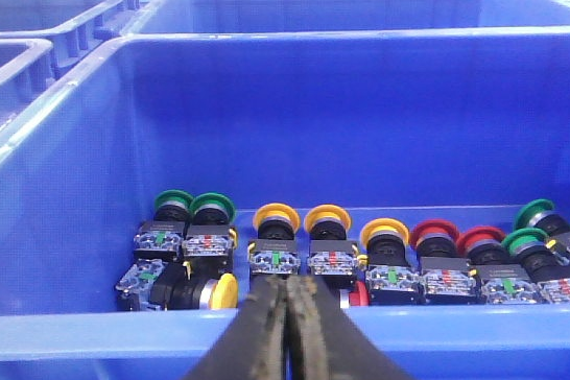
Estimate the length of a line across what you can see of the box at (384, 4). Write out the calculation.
True span ≈ 41.3 cm
Edges: (145, 7), (564, 2)
Span in pixels = √((564 - 145)² + (7 - 2)²) = 419 px
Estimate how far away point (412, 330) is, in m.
0.148
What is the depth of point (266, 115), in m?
0.423
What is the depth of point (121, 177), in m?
0.378
